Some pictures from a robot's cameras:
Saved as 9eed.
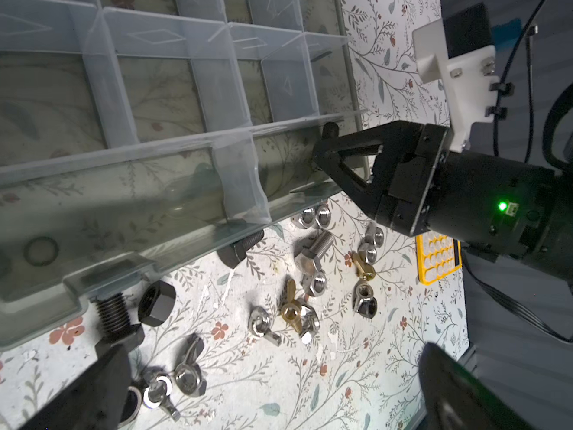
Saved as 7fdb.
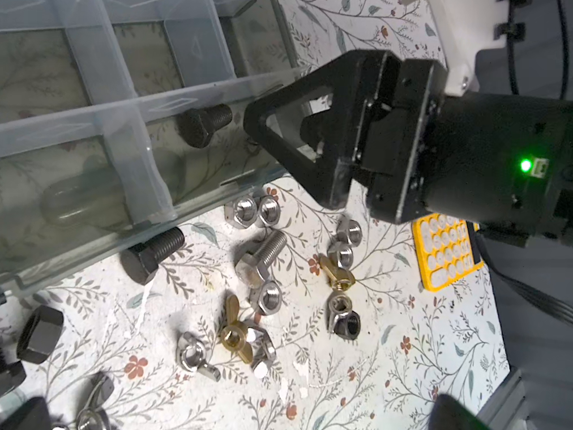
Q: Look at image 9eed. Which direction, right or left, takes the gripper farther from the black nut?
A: right
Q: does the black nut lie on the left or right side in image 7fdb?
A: left
